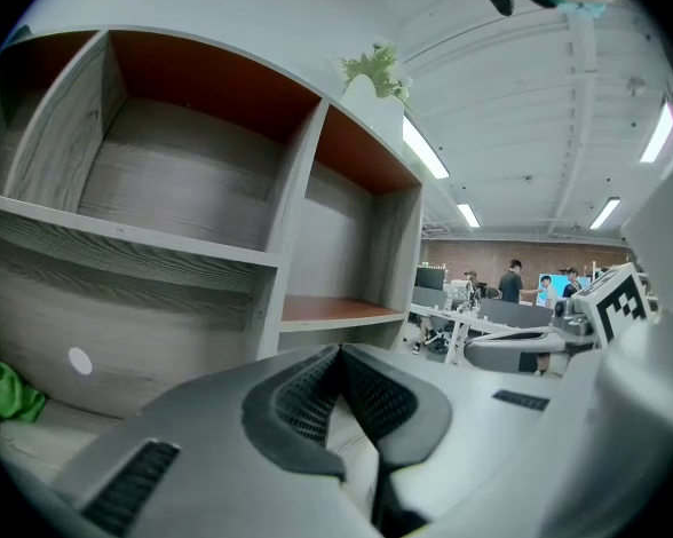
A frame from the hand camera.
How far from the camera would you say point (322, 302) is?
I'd estimate 298 mm.

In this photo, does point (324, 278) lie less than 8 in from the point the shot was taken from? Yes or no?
No

